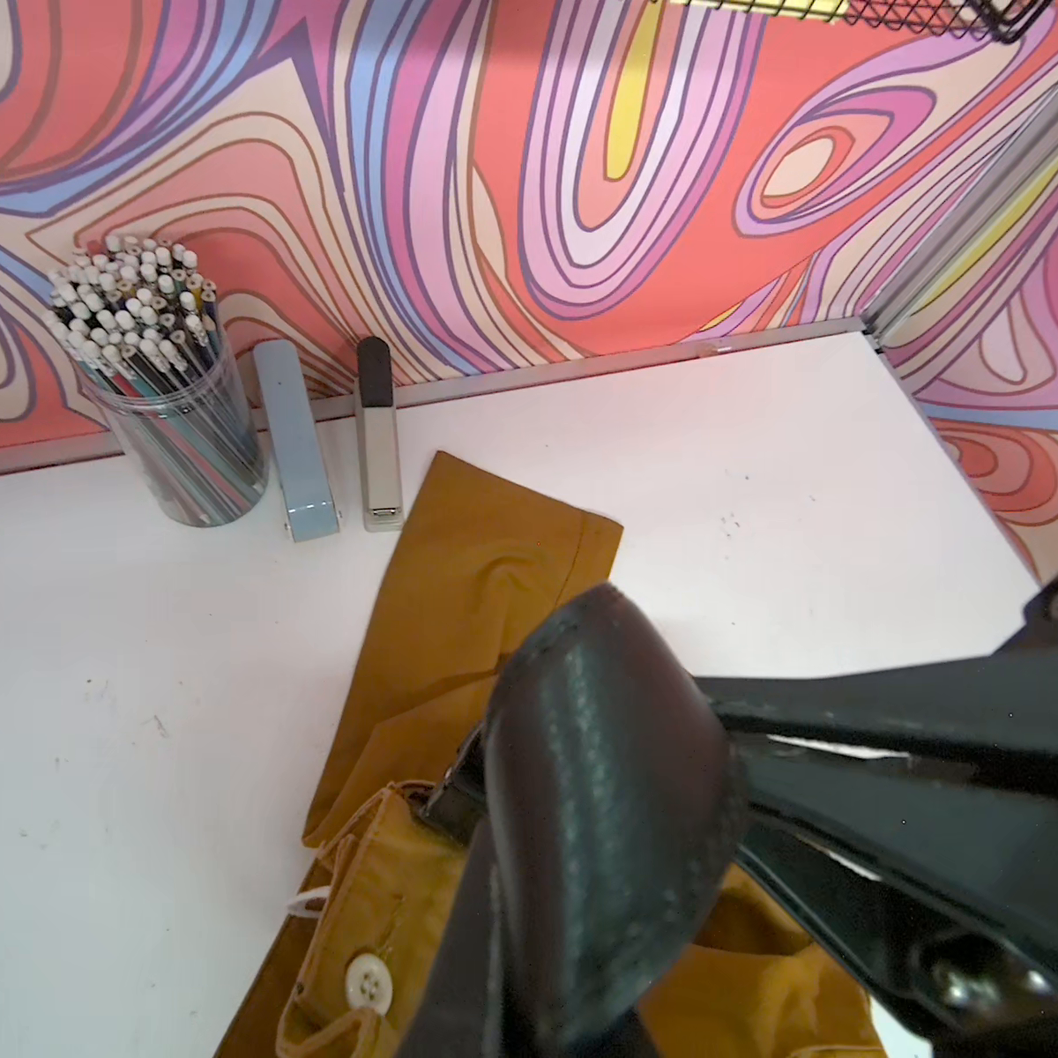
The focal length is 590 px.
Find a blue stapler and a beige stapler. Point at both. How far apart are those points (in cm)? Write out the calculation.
Blue stapler: pixel (299, 458), depth ≈ 44.9 cm
Beige stapler: pixel (378, 450), depth ≈ 48.3 cm
Offset across the image ≈ 5.3 cm
Depth offset = 48.3 - 44.9 = 3.4 cm
Distance = √(offset across the image² + depth offset²) = √(5.3² + 3.4²) = 6.3 cm
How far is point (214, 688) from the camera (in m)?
0.417
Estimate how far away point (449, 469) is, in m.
0.534
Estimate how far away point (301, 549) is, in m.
0.474
